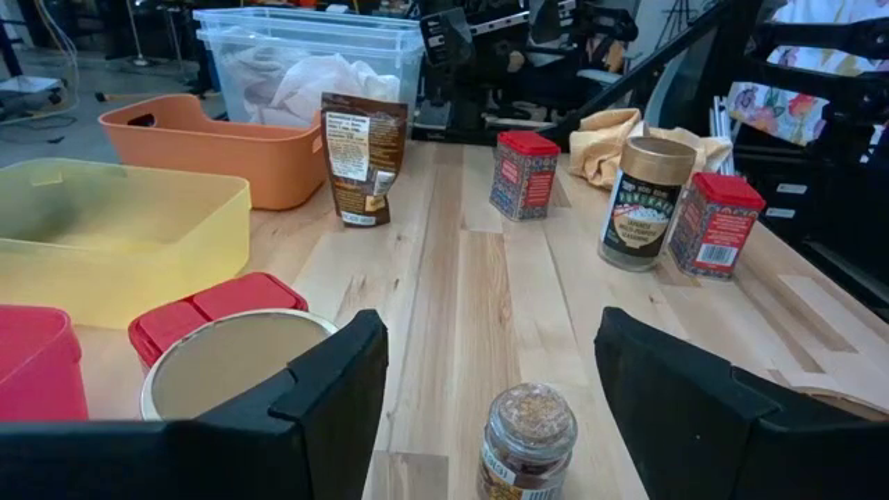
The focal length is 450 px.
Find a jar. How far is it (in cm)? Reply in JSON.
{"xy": [527, 443], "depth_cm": 19.1}
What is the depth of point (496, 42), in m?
0.545
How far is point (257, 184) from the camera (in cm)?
44.6
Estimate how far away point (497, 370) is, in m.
0.302
